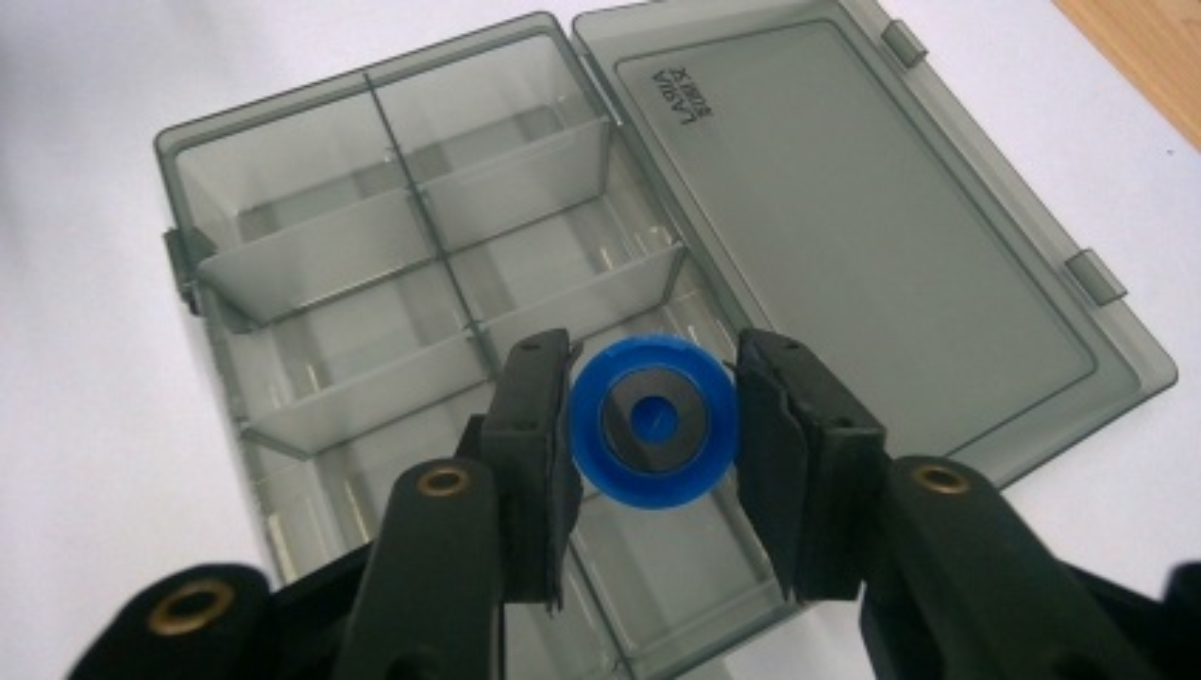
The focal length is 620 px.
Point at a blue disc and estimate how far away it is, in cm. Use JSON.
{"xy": [644, 488], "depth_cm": 9.3}
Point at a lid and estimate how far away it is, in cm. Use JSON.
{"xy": [890, 250], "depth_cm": 22.3}
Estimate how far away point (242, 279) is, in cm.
17.8
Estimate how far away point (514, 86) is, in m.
0.223
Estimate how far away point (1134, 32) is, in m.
0.282
